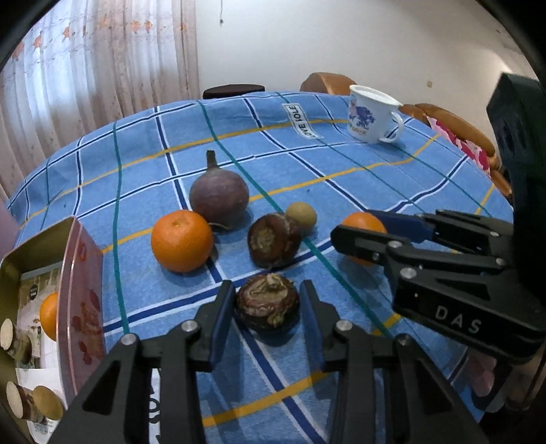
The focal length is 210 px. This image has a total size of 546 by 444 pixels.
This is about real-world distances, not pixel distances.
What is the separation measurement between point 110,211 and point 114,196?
0.033 metres

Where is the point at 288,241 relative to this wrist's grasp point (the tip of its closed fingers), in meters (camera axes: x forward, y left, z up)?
(0.006, -0.014, 0.030)

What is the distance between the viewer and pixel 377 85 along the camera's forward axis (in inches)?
70.35

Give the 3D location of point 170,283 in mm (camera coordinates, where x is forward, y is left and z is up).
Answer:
(137, 70, -36)

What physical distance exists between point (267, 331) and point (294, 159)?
0.216 m

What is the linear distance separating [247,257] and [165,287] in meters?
0.066

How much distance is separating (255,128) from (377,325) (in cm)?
32.0

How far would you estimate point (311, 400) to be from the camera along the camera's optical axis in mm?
88

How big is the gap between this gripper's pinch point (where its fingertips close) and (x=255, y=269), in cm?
2.2

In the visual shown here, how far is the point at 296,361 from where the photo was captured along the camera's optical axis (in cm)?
10.5

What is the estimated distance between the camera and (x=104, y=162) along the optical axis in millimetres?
238

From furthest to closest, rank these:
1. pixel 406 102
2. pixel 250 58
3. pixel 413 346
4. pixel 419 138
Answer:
pixel 406 102
pixel 250 58
pixel 419 138
pixel 413 346

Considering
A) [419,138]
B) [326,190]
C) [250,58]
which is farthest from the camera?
[250,58]

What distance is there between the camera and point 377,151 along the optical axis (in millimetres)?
308

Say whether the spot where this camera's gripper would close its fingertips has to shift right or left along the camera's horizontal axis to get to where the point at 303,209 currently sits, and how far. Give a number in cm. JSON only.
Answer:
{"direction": "right", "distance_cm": 3.0}

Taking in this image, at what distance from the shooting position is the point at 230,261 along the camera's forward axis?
152 mm

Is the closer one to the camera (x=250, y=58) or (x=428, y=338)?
(x=428, y=338)

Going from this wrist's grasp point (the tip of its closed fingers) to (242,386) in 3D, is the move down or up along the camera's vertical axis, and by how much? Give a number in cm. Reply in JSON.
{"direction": "down", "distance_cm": 5.1}

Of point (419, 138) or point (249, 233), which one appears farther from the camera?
point (419, 138)

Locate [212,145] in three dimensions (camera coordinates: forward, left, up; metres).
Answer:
(0.283, 0.081, 0.131)

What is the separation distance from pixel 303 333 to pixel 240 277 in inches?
2.28

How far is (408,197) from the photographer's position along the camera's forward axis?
21.4 cm

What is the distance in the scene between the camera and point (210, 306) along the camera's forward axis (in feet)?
0.305

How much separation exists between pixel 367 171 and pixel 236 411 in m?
0.288

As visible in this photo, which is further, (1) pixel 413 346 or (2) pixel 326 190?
(2) pixel 326 190

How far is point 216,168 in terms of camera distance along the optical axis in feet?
0.523

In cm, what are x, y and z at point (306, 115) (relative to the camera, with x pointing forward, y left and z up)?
(33.9, -7.4, 21.8)
